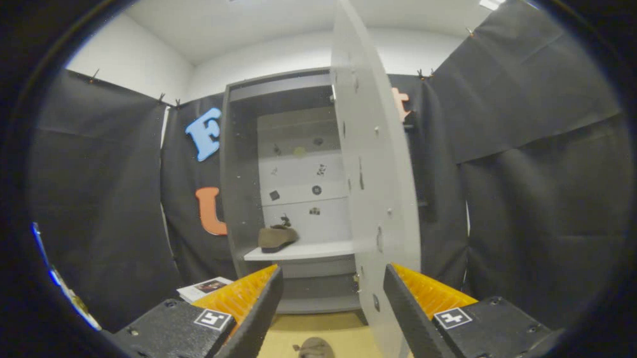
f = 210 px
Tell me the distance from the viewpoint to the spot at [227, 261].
Approximately 975 millimeters
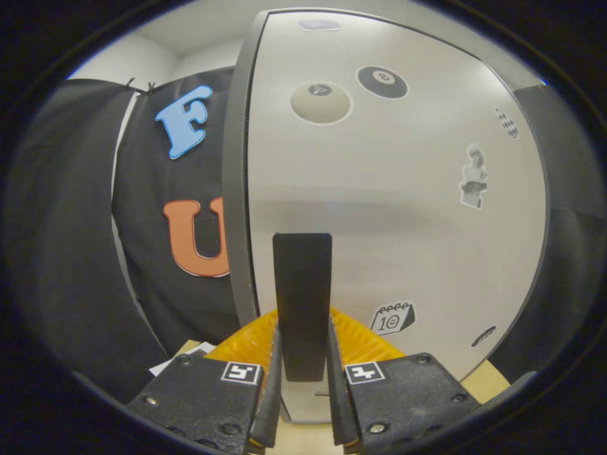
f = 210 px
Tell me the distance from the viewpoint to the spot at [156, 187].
Approximately 625 millimeters
